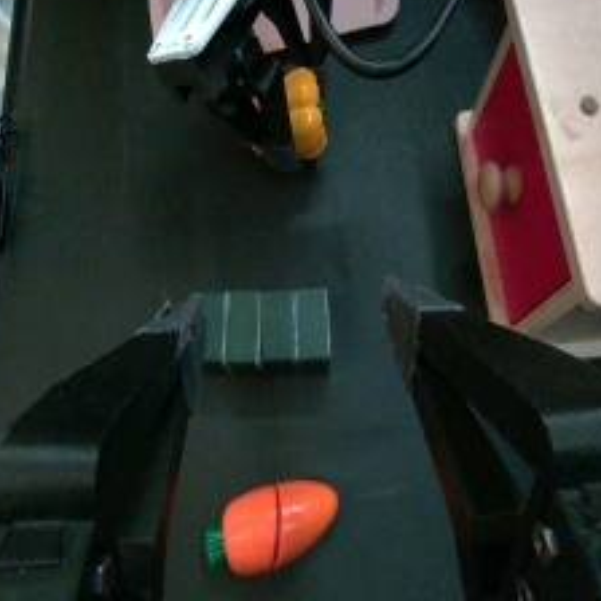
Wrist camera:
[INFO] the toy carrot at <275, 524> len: 7.9 centimetres
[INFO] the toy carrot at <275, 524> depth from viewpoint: 24.1 centimetres
